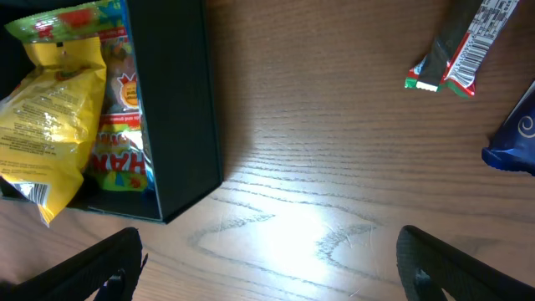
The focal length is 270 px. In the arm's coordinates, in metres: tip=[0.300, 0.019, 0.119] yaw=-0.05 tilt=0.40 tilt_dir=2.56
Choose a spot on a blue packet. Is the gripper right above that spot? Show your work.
Blue packet: at (507, 155)
Where the gripper would land: (322, 157)
Gap right in the image ≈ 0.111 m
Gap up in the image ≈ 0.017 m
Image right, in the arm's axes = (cos(yaw), sin(yaw)) = (cos(-0.05), sin(-0.05)) = (0.999, -0.050)
Image up, in the arm's axes = (-sin(yaw), cos(yaw)) = (0.050, 0.999)
Move = gap right × image right + gap up × image up = 0.111 × (0.999, -0.050) + 0.017 × (0.050, 0.999) = (0.112, 0.011) m
Goal = tip + move = (0.300, 0.019) + (0.112, 0.011) = (0.412, 0.030) m
Distance to move = √(0.112² + 0.011²) = 0.113 m
Lined up (within 0.02 m)? 0.113 ≥ 0.02, so no
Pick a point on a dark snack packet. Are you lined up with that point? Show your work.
Dark snack packet: at (478, 17)
Where the gripper would land: (322, 157)
Gap right in the image ≈ 0.082 m
Gap up in the image ≈ 0.091 m
Image right, in the arm's axes = (cos(yaw), sin(yaw)) = (cos(-0.05), sin(-0.05)) = (0.999, -0.050)
Image up, in the arm's axes = (-sin(yaw), cos(yaw)) = (0.050, 0.999)
Move = gap right × image right + gap up × image up = 0.082 × (0.999, -0.050) + 0.091 × (0.050, 0.999) = (0.086, 0.087) m
Goal = tip + move = (0.300, 0.019) + (0.086, 0.087) = (0.386, 0.106) m
Distance to move = √(0.086² + 0.087²) = 0.122 m
Lined up (within 0.02 m)? 0.122 ≥ 0.02, so no
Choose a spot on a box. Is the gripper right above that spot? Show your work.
Box: at (168, 22)
Where the gripper would land: (322, 157)
Gap right in the image ≈ -0.102 m
Gap up in the image ≈ 0.097 m
Image right, in the arm's axes = (cos(yaw), sin(yaw)) = (cos(-0.05), sin(-0.05)) = (0.999, -0.050)
Image up, in the arm's axes = (-sin(yaw), cos(yaw)) = (0.050, 0.999)
Move = gap right × image right + gap up × image up = -0.102 × (0.999, -0.050) + 0.097 × (0.050, 0.999) = (-0.097, 0.102) m
Goal = tip + move = (0.300, 0.019) + (-0.097, 0.102) = (0.203, 0.121) m
Distance to move = √((-0.097)² + 0.102²) = 0.141 m
Lined up (within 0.02 m)? 0.141 ≥ 0.02, so no
